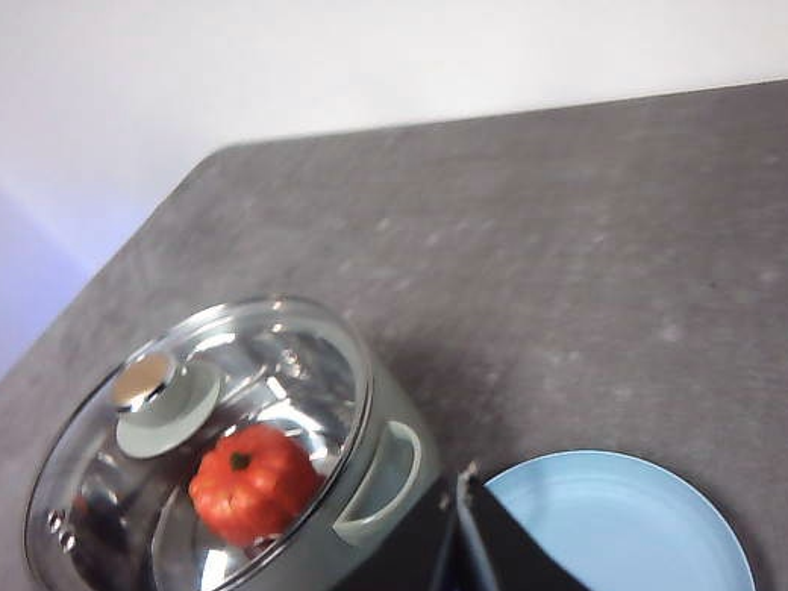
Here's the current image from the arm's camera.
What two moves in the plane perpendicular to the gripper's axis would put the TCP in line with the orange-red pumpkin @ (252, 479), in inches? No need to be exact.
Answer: The alignment correction needed for the orange-red pumpkin @ (252, 479) in the tool frame is 5in left and 6in down.
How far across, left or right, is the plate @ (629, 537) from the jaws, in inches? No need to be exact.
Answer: The sideways correction needed to align the end effector with the plate @ (629, 537) is 4in right.
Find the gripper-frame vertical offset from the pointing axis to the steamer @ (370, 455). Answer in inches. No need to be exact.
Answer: The gripper's vertical error to the steamer @ (370, 455), expressed in its own frame, is 5in down.
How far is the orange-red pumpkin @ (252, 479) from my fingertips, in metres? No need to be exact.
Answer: Distance from the claw tips to the orange-red pumpkin @ (252, 479) is estimated at 0.33m.
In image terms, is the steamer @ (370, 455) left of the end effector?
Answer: Yes
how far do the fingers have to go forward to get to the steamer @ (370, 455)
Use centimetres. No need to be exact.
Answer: The forward offset of the steamer @ (370, 455) from the gripper's fingertips along the approach axis is 23cm.
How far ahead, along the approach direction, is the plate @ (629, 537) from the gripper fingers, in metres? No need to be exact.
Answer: The plate @ (629, 537) lies ahead of the gripper tips, along the gripper axis, by 0.25m.
